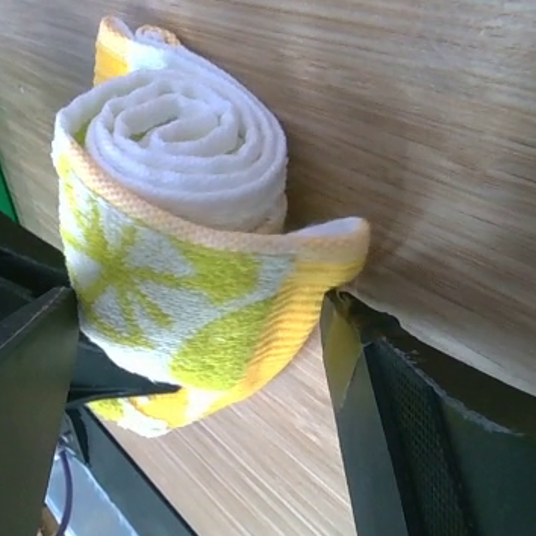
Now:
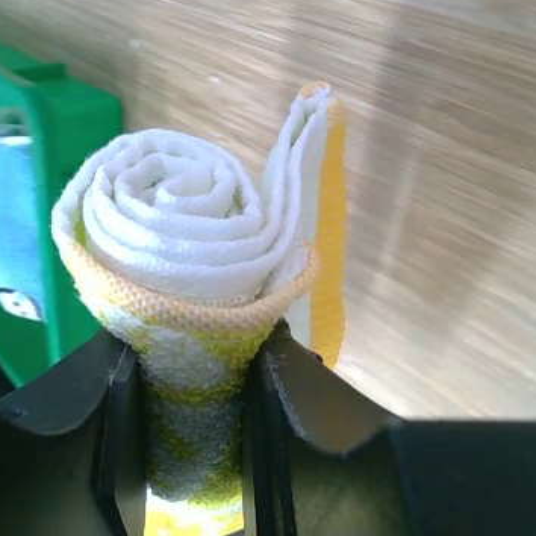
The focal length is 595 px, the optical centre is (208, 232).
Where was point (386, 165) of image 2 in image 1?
hidden
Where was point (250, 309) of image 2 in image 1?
moved
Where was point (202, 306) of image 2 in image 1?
moved
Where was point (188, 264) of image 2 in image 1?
moved
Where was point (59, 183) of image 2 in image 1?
out of view
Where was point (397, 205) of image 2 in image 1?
hidden
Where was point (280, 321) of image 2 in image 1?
on the gripper
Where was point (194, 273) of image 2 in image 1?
moved
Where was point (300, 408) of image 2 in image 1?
on the gripper
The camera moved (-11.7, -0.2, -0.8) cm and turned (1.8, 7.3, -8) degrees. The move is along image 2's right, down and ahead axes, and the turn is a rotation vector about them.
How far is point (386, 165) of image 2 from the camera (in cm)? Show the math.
Same point in image 1: hidden, so can't triangulate
Depth by eye: about 22.0 cm
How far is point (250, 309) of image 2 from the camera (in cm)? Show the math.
Same point in image 1: it moved, so can't triangulate
Depth by eye: about 10.4 cm
